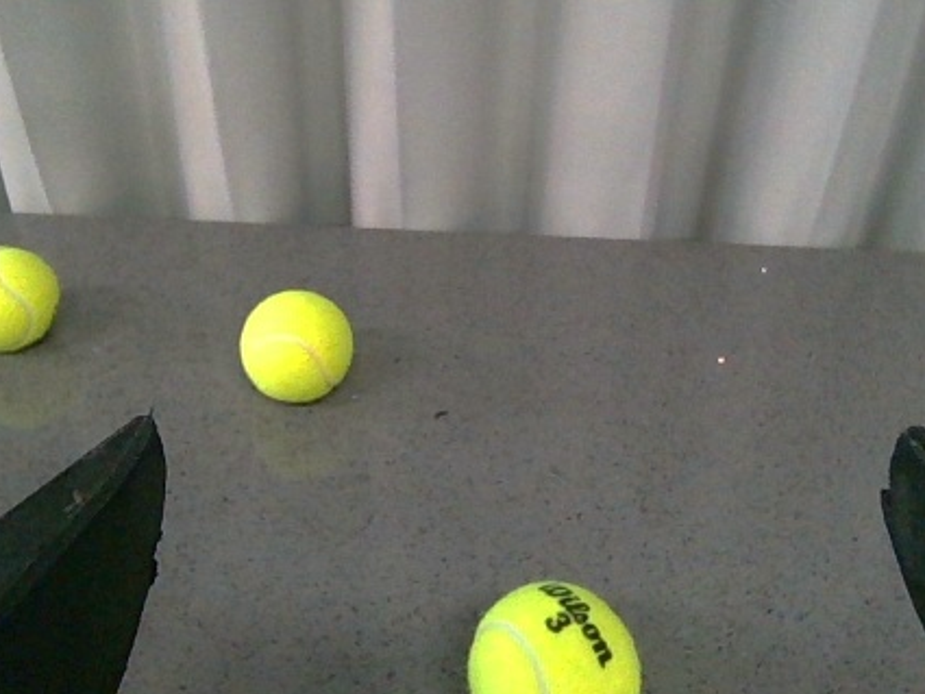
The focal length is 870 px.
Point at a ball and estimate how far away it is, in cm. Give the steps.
Position in the image: (553, 655)
Opposite edges: (469, 672), (640, 672)
Size in pixels = 640 - 469 = 171 px
Physical size ≈ 6.6 cm
Distance = focal length · physical size / size in pixels = 870 · 6.6 / 171 = 33.6 cm
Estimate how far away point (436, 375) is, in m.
0.561
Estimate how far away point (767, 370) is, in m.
0.570
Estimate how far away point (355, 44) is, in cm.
65.0
